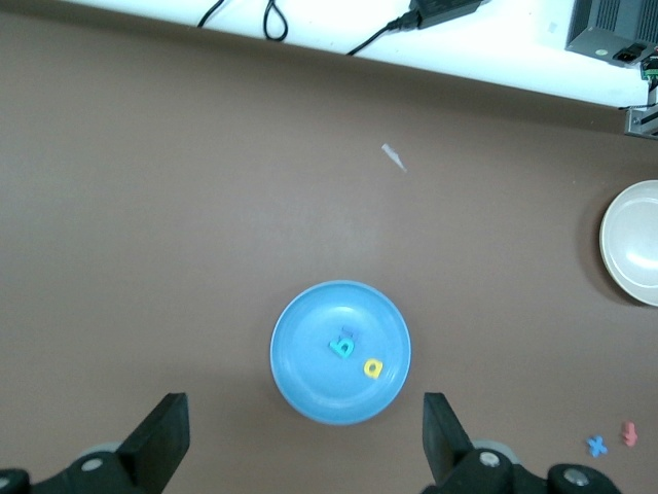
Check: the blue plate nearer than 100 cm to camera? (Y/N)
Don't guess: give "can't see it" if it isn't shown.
Y

